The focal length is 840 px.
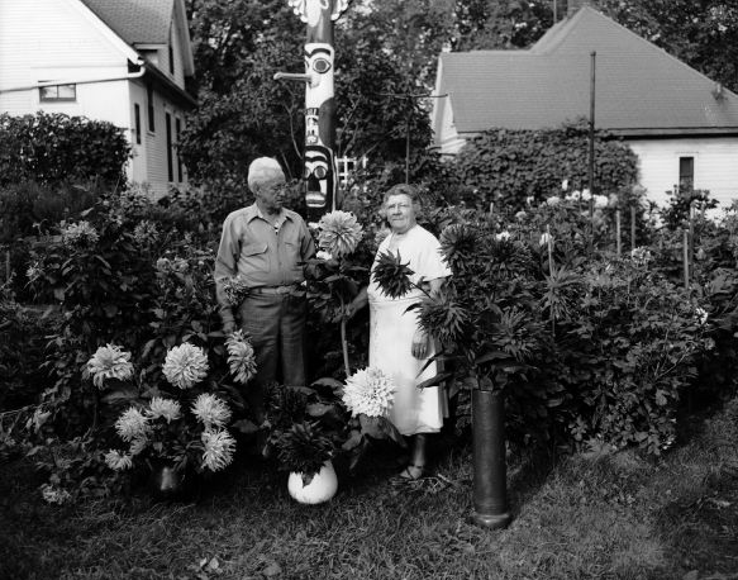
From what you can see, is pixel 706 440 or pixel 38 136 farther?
pixel 38 136

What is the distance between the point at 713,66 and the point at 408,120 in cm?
2399

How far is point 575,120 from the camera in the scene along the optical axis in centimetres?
2276

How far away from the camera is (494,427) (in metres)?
4.08

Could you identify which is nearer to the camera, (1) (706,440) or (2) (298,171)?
(1) (706,440)

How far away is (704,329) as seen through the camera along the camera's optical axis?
5.33 metres

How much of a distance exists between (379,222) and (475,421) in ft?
10.6

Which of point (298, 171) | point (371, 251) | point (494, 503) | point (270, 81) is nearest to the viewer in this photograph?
point (494, 503)

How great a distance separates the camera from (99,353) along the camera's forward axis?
13.8 feet

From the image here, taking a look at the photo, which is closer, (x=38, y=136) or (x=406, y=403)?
(x=406, y=403)

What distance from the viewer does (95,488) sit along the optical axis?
4.42 meters

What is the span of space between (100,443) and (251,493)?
854 mm

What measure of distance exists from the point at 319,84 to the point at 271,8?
26468 mm

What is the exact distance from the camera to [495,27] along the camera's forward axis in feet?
125

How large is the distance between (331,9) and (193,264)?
12.5 ft

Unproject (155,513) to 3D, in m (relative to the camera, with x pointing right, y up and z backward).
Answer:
(-1.08, -1.13, -4.28)

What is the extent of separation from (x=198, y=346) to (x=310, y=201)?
3.88 m

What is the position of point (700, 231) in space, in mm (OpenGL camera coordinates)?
(2974, 528, -7570)

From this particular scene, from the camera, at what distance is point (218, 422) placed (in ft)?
13.8

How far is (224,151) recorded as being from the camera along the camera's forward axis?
14.6 meters

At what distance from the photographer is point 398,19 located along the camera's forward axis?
3733cm

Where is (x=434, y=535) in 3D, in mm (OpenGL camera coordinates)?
(320, -1189, -4106)

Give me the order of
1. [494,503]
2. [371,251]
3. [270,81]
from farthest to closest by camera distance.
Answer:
1. [270,81]
2. [371,251]
3. [494,503]
